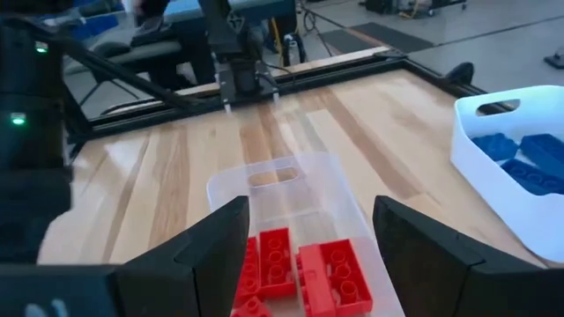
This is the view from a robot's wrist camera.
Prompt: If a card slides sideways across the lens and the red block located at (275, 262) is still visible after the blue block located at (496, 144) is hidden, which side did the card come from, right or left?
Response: right

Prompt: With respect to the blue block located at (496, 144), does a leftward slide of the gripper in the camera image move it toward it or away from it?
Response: away from it

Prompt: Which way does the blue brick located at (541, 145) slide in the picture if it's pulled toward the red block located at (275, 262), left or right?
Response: left

